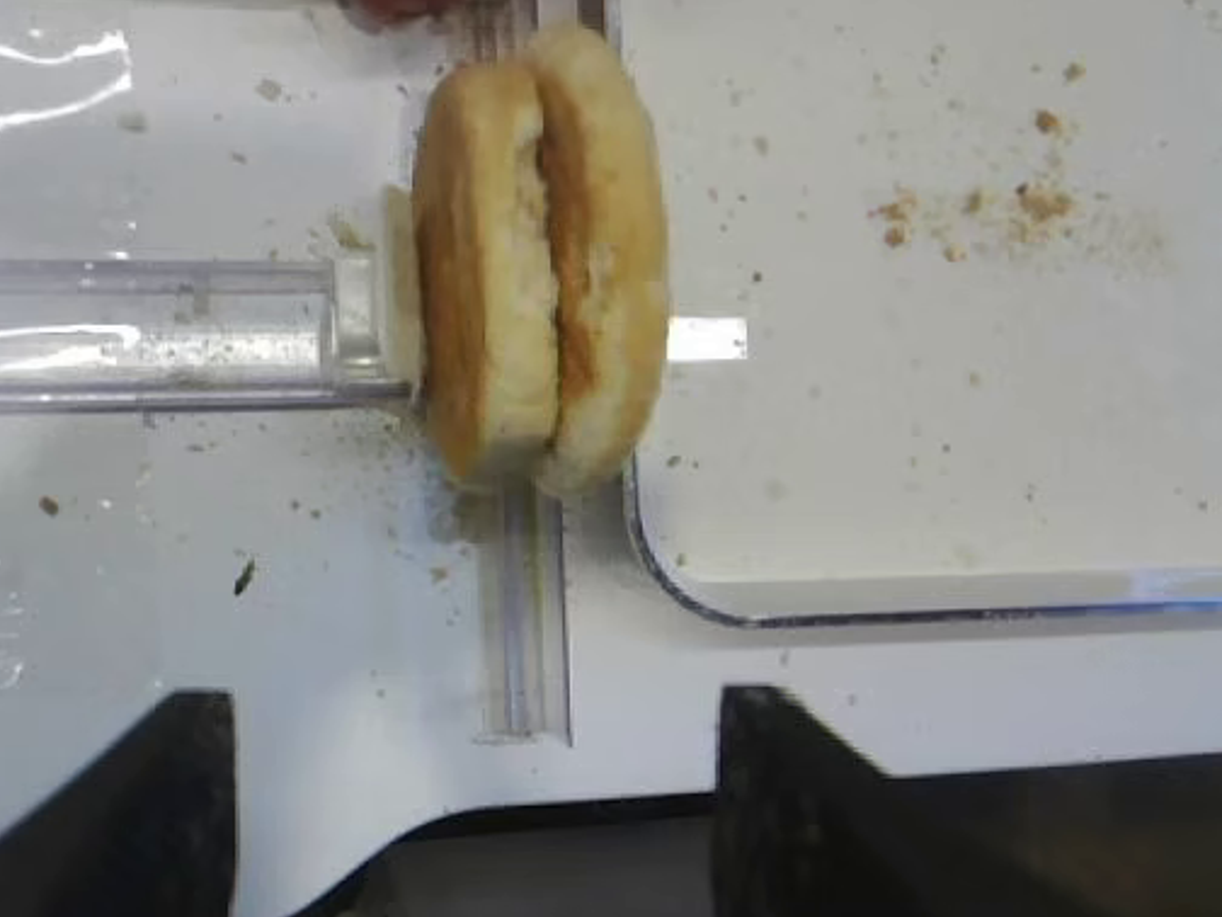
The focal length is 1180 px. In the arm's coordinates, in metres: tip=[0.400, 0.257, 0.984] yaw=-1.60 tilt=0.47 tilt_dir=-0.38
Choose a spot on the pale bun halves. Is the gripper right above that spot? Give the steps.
Pale bun halves: pixel (537, 255)
Going straight down, the gripper lands at: (345, 659)
Offset right in the picture ≈ 0.029 m
Offset up in the picture ≈ 0.078 m
Picture right, in the arm's axes = (cos(yaw), sin(yaw)) = (cos(-1.60), sin(-1.60)) = (-0.029, -1.000)
Picture up, in the arm's axes = (-sin(yaw), cos(yaw)) = (1.000, -0.029)
Move = offset right · picture right + offset up · picture up = 0.029 · (-0.029, -1.000) + 0.078 · (1.000, -0.029) = (0.077, -0.031) m
Goal = tip + move = (0.400, 0.257) + (0.077, -0.031) = (0.477, 0.226) m
Length of the move = √(0.077² + (-0.031)²) = 0.083 m
Lined up (within 0.02 m)? 0.083 ≥ 0.02, so no
